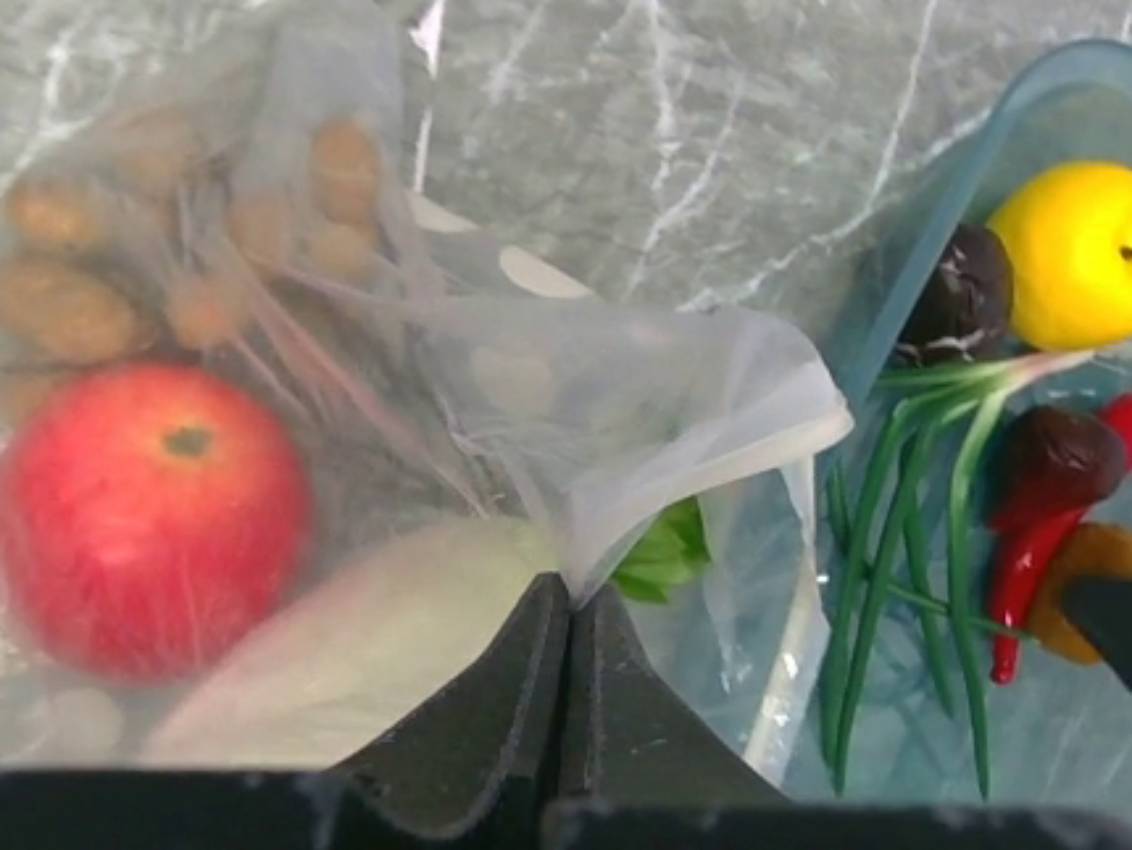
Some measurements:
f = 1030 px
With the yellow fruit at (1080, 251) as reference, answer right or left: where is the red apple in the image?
left
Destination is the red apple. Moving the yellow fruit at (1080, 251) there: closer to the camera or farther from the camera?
closer
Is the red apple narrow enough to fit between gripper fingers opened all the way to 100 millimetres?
yes
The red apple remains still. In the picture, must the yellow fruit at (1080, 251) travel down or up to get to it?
down
